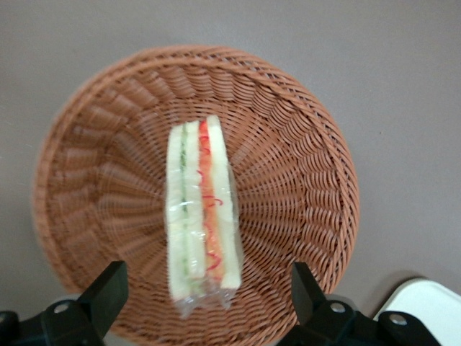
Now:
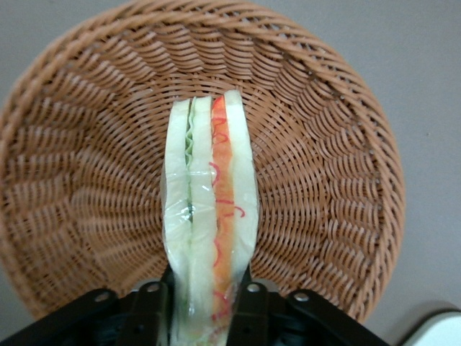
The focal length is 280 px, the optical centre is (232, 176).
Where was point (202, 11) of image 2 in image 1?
[192, 55]
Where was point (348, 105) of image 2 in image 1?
[307, 117]
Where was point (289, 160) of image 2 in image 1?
[268, 161]
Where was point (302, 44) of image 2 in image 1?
[268, 74]
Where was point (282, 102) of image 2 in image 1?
[259, 116]
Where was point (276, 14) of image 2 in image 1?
[248, 54]
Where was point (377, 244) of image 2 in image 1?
[340, 223]
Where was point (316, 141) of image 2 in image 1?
[290, 145]
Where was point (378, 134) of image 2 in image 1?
[332, 137]
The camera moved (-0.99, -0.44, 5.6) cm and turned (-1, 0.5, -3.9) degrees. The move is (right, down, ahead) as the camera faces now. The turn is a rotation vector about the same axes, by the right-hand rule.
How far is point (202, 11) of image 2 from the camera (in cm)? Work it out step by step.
In image 1: (192, 55)
Lens distortion: small
Without the rotation = (192, 55) rotated by (1, -0.5, 3.9) degrees = (198, 46)
Parallax in y = 46 − 11 = 35 px
Pixels from centre = 46 − 176 = -130 px
Depth = (focal length × move down − pixels from centre × move ahead) / parallax = (280 × (-0.44) − (-130) × 5.6) / 35 = (-123.2 − (-728)) / 35 = 604.8 / 35 = 17.3 cm
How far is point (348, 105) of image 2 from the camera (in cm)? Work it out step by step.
In image 1: (307, 117)
Lens distortion: small
Without the rotation = (307, 117) rotated by (1, -0.5, 3.9) degrees = (309, 117)
Parallax in x = 309 − 348 = -39 px
Pixels from centre = 309 − 232 = 77 px
Depth = (focal length × move right − pixels from centre × move ahead) / parallax = (280 × (-0.99) − 77 × 5.6) / (-39) = (-277.2 − 431.2) / (-39) = -708.4 / (-39) = 18.2 cm
